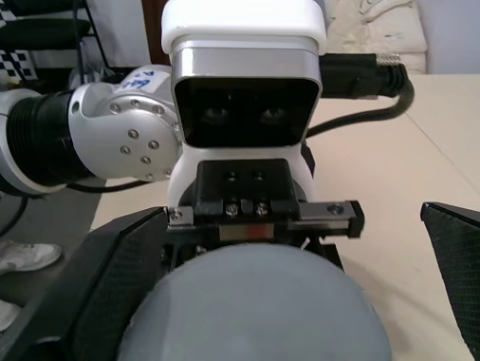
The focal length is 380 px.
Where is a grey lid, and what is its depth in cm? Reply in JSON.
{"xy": [242, 331], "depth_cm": 6.3}
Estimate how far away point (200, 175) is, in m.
0.13
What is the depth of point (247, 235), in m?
0.13
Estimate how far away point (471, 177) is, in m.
0.44
